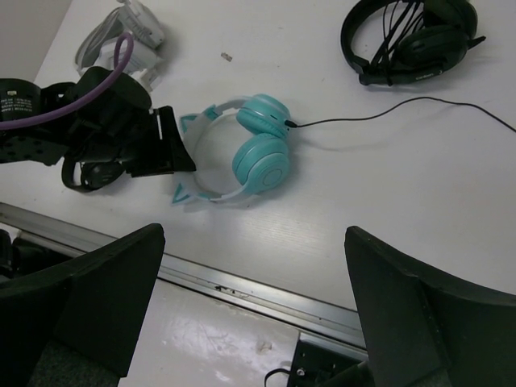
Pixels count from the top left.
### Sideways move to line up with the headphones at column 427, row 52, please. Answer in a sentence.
The arm's lateral step to align the jaws with the headphones at column 427, row 52 is 221 millimetres to the right.

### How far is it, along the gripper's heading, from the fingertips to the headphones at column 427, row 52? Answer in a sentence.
The approach-axis offset between the TCP and the headphones at column 427, row 52 is 332 millimetres.

